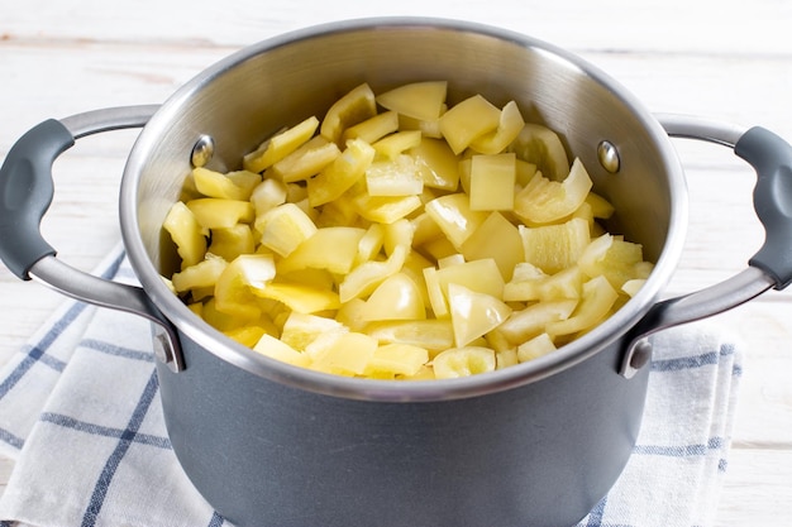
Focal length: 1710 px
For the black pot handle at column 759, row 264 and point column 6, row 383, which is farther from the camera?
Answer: point column 6, row 383
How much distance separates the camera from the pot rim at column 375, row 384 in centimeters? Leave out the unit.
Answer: 59.0
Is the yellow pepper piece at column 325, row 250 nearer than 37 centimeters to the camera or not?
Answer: no
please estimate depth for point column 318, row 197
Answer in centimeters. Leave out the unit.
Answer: 73.1
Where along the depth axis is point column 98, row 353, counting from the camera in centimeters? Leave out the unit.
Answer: 77.6
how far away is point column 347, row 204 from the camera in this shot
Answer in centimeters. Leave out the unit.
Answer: 73.2
